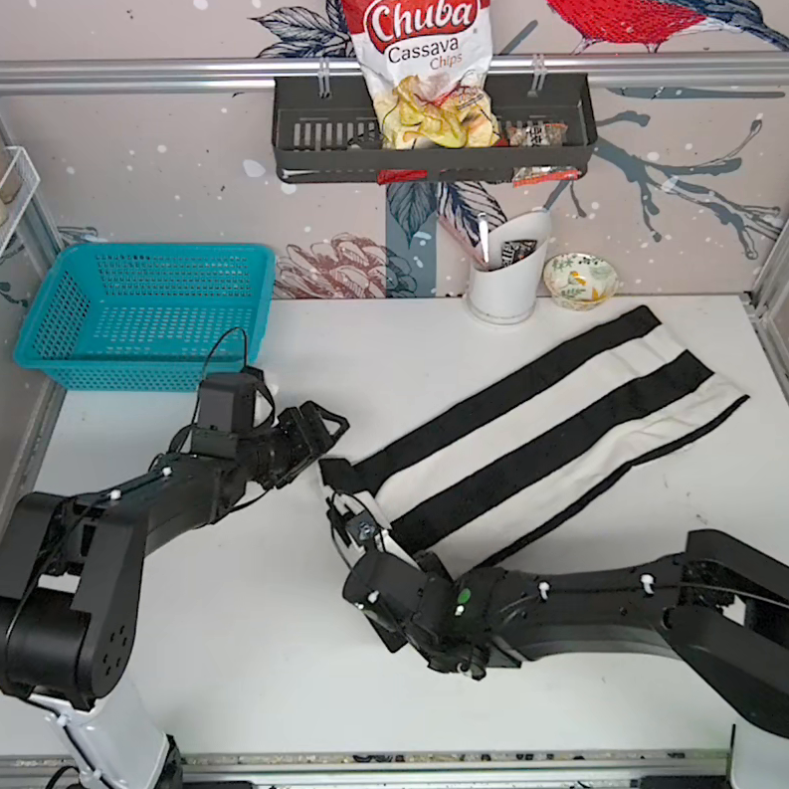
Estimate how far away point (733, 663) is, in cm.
45.8
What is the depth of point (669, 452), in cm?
102.1
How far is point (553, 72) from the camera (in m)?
0.924
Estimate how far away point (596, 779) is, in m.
0.783
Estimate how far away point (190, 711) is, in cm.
82.6
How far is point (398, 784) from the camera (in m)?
0.783
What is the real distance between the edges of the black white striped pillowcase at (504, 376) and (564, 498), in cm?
21.2
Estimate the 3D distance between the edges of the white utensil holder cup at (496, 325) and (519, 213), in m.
0.183
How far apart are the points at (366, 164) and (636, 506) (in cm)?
58.6
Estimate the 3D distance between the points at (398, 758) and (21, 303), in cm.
85.4
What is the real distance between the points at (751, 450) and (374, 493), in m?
0.556
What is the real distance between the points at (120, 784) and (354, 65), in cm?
78.7
